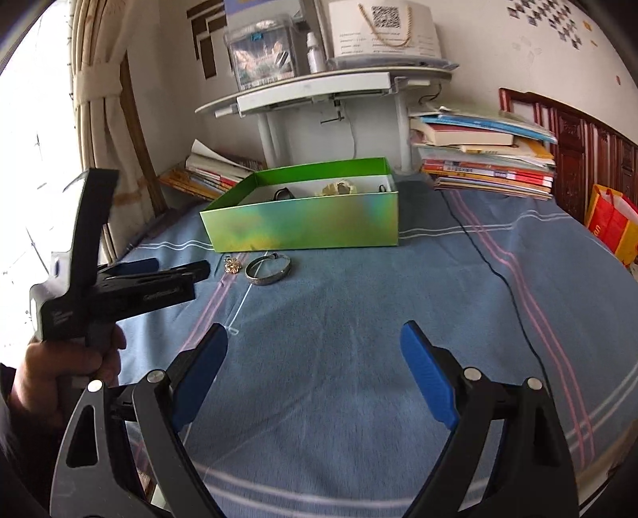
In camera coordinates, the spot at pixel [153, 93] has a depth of 476 millimetres.
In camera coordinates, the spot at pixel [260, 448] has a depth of 131 millimetres.
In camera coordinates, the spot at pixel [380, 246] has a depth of 312 millimetres.
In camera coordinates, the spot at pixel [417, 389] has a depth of 151 millimetres.
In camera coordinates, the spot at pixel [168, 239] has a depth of 466 millimetres.
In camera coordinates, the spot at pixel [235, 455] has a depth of 126 millimetres.
